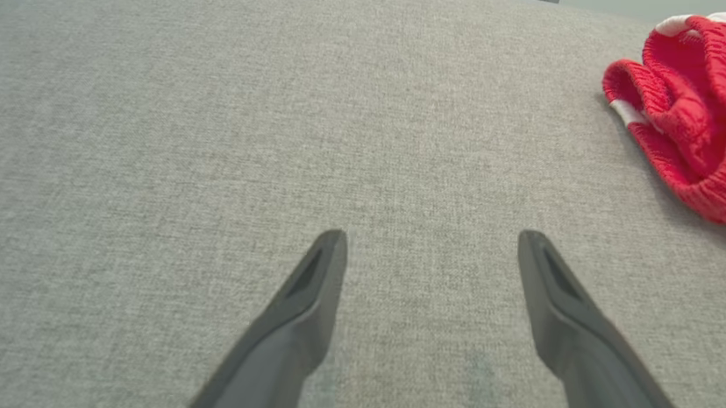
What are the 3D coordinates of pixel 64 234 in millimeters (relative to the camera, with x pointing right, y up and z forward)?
(-99, -10, 155)

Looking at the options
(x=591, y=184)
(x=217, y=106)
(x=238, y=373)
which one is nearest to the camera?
(x=238, y=373)

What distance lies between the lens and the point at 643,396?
59 millimetres

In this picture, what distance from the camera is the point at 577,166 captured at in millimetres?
185

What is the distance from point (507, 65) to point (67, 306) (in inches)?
9.21

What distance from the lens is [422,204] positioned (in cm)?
16.8

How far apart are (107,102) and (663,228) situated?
24.6cm

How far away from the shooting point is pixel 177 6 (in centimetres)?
27.3

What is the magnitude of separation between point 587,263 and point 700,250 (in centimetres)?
5.3

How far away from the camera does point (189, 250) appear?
0.152m

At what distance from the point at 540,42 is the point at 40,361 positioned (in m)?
0.298

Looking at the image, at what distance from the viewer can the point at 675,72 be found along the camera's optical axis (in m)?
0.203

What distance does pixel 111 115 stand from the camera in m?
0.197

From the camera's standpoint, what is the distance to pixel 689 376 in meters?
0.125

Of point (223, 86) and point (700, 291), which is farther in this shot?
point (223, 86)

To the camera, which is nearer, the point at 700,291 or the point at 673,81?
the point at 700,291

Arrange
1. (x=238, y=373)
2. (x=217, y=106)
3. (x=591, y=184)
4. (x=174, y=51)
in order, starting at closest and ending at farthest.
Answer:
(x=238, y=373), (x=591, y=184), (x=217, y=106), (x=174, y=51)

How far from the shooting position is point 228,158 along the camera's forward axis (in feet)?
0.592

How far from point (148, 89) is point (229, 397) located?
0.182 m

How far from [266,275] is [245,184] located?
0.140 ft

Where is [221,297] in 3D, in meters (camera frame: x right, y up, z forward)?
(-0.044, -0.029, 0.141)

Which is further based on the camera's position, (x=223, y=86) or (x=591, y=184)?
(x=223, y=86)

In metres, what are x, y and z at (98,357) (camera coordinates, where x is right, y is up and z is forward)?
(-0.074, -0.044, 0.128)
